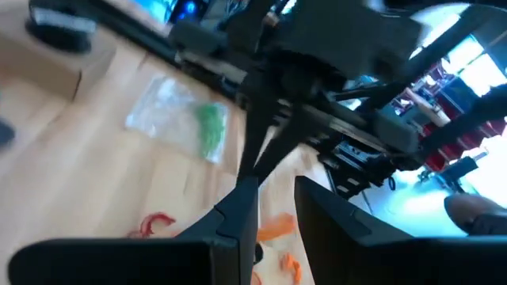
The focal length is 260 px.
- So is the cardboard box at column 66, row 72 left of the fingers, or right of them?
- left
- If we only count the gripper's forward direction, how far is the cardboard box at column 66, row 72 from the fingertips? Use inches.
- 8.6 in
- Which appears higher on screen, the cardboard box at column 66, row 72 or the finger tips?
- the cardboard box at column 66, row 72
